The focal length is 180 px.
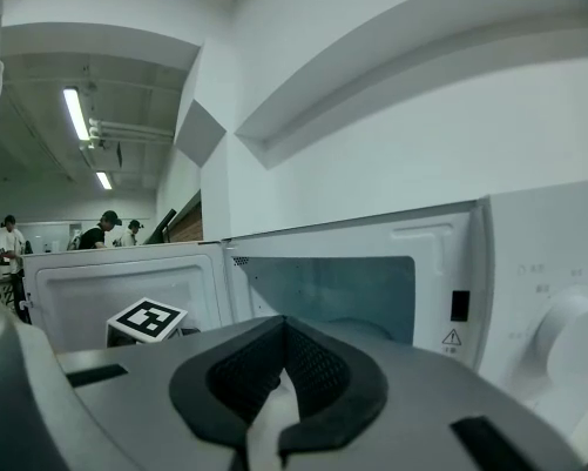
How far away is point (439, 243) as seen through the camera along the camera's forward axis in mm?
100

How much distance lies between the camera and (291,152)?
0.679 meters

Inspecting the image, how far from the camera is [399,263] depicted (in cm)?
34.4

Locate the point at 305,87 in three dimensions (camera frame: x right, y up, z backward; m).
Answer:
(0.041, 0.487, -0.481)

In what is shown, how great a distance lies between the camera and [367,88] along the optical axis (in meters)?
0.427

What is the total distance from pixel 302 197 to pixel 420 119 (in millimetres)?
453

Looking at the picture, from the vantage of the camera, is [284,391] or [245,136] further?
[245,136]

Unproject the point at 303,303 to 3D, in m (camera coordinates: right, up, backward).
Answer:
(0.025, -0.182, -0.456)

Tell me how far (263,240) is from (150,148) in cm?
436.3

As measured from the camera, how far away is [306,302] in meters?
0.464

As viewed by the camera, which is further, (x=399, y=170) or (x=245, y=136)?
(x=245, y=136)

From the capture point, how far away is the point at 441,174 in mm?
335

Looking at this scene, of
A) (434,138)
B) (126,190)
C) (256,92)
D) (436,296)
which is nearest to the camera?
(436,296)

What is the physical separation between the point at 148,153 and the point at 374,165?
454.1cm

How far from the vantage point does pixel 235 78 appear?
69.0 centimetres

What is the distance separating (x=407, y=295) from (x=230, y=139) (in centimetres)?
82.5

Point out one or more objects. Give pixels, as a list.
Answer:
- round dial (573, 341)

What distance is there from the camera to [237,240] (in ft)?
0.941
